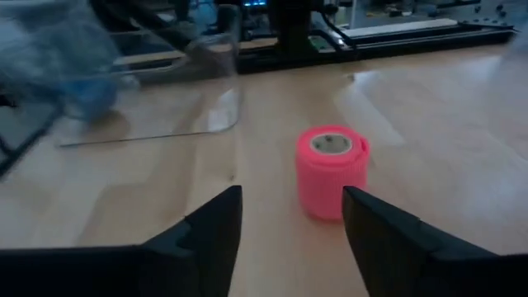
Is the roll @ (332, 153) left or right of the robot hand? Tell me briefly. Right, that's it.
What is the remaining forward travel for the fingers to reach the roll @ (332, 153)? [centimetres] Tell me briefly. 7.8 centimetres more.
